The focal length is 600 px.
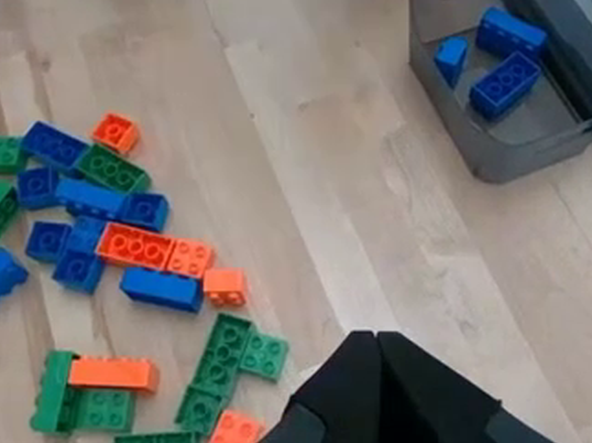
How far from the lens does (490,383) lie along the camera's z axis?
0.474 m

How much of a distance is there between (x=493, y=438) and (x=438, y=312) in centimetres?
45.4

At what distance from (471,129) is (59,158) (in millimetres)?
381

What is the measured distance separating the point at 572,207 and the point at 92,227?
435mm

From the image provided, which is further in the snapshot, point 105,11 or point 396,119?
point 105,11

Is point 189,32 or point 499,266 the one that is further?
point 189,32

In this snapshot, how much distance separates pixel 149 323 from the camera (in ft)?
1.702

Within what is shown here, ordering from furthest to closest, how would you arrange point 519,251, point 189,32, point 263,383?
point 189,32
point 519,251
point 263,383

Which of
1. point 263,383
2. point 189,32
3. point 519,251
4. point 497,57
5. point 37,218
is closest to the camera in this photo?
point 263,383

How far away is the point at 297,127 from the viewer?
23.40 inches

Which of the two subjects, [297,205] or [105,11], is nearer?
[297,205]

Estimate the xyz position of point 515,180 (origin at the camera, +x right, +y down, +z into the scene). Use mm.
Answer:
(207, -38, 552)

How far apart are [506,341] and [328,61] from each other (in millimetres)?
333

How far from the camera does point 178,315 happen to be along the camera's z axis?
519mm

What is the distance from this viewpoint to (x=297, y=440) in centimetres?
6.4

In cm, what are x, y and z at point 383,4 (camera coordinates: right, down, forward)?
(9.7, -23.6, 65.5)

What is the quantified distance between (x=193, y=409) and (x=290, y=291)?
0.416ft

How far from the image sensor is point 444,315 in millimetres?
502

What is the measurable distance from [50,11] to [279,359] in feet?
1.568

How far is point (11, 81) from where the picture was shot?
0.645 metres

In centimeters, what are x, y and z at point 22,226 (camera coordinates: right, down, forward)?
(-25.5, 0.5, 56.8)

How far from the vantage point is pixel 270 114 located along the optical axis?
603 mm

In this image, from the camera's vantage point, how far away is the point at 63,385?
47.2cm
